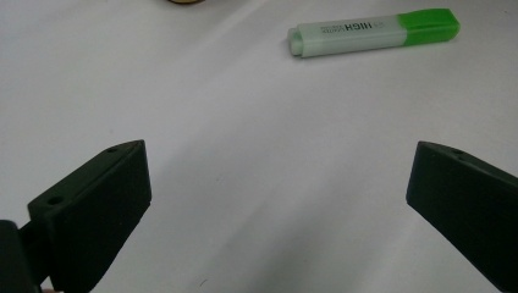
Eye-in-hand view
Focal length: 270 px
[INFO] width across the highlighter: 0.02 m
[INFO] camera range to the highlighter: 0.19 m
[INFO] longest extent of the highlighter: 0.12 m
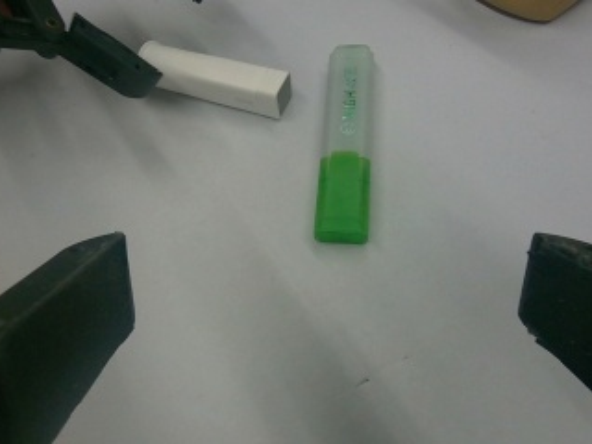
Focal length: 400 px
[INFO] camera range to the highlighter: 0.19 m
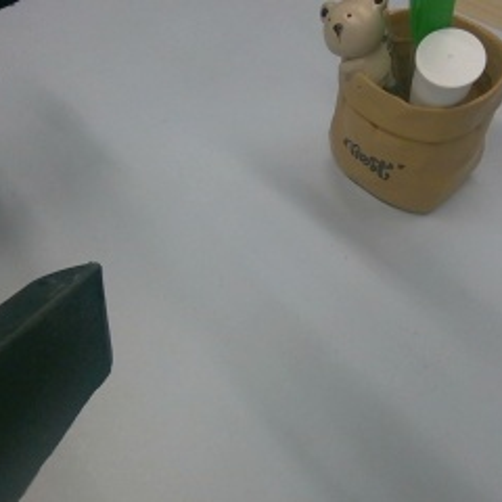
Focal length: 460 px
[INFO] camera range to the white cylinder: 0.18 m
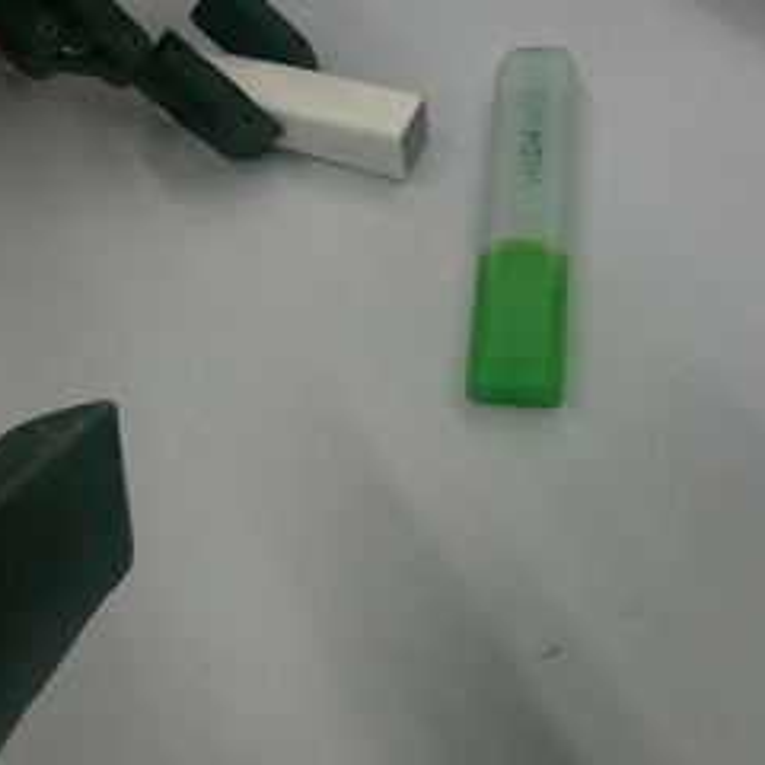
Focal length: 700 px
[INFO] camera range to the highlighter: 0.18 m
